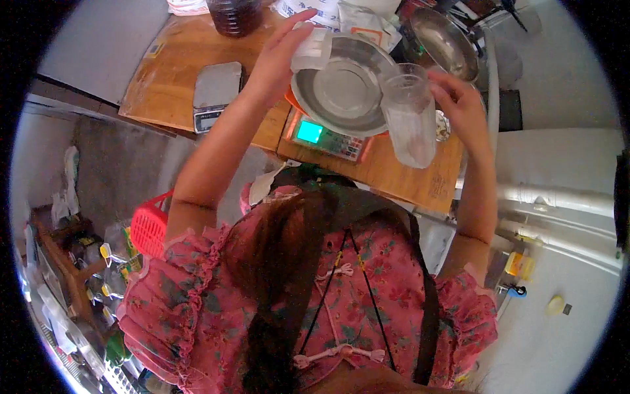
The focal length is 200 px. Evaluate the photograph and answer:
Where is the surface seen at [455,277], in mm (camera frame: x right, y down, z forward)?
(171, 97, 204)

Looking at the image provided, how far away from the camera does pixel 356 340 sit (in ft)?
0.50

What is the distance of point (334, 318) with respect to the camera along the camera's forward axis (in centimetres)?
16.7

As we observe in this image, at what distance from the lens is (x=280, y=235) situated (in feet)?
0.64

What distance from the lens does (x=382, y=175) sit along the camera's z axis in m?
0.64

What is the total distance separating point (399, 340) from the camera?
15.3 cm

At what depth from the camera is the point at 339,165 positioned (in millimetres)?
602

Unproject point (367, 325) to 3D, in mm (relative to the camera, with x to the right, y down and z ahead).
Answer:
(45, 120, 166)

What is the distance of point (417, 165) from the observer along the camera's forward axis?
1.231 feet

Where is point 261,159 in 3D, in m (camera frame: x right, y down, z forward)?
(-0.404, -0.280, 1.316)

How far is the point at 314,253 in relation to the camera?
8.01 inches

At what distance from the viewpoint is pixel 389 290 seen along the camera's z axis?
0.21 m
